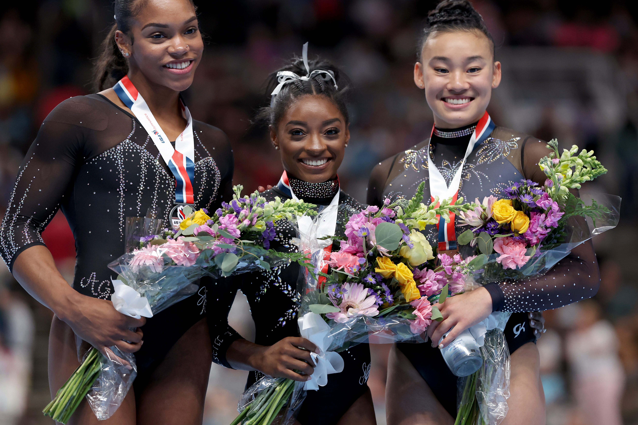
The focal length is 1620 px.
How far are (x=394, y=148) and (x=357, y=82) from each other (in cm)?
172

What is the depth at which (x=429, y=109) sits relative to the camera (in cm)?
1646

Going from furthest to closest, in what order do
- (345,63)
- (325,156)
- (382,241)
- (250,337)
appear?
(345,63)
(250,337)
(325,156)
(382,241)

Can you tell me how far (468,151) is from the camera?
17.0 feet

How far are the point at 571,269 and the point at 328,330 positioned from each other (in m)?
0.80

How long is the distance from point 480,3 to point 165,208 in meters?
13.6

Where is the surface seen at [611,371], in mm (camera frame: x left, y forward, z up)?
(-2222, 12313, -1209)

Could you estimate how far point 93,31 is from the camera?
15.9m

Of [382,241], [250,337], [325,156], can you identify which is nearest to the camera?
[382,241]

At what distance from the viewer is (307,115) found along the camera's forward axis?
517cm

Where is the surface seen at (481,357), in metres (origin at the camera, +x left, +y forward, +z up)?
(-0.46, 4.56, -0.41)

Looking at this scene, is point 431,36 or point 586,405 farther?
point 586,405

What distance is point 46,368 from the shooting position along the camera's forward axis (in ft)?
40.8

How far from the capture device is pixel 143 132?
15.9 ft

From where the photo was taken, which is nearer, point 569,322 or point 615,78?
point 569,322

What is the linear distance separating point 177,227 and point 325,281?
1.44ft

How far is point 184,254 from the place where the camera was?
169 inches

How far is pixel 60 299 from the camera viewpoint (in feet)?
14.2

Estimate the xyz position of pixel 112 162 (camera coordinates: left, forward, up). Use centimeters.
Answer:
(60, 469, 14)

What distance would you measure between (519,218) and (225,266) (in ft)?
2.70

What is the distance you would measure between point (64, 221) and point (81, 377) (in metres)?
9.46

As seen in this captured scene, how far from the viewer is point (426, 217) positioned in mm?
4426

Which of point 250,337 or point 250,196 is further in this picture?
point 250,337
